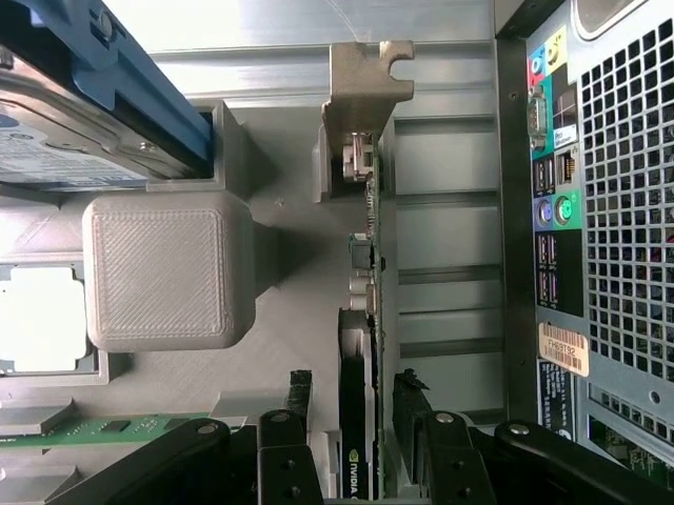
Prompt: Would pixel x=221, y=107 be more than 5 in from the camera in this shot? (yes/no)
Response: yes

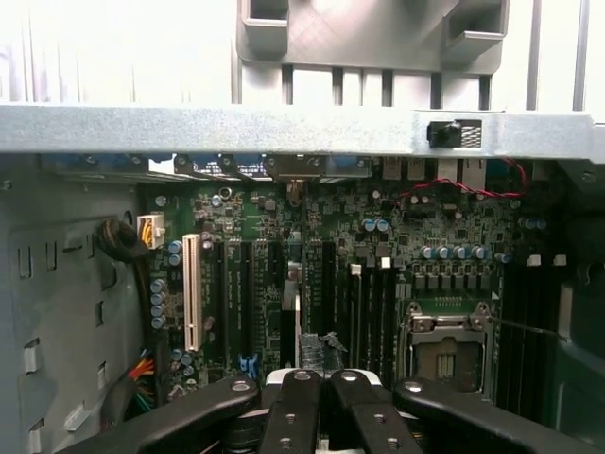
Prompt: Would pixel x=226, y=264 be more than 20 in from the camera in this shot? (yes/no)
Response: no

